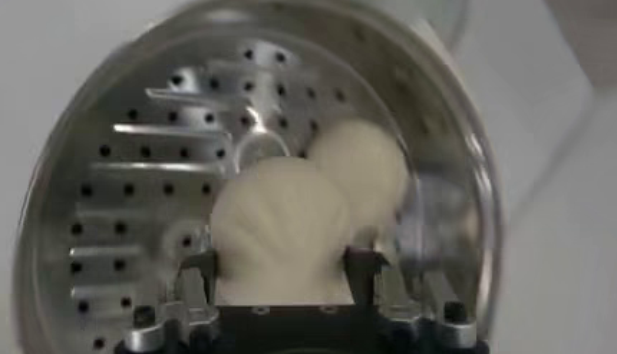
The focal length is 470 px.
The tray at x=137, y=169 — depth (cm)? The tray at x=137, y=169 sits about 28 centimeters away.
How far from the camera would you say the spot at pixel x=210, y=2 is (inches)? Somewhere near 9 inches.
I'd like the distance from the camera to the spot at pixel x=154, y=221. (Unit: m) Estimated at 0.29 meters.
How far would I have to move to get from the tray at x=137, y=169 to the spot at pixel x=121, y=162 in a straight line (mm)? They're about 11 millimeters apart.
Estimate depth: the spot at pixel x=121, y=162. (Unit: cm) 28 centimeters.
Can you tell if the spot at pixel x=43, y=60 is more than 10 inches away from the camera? Yes.
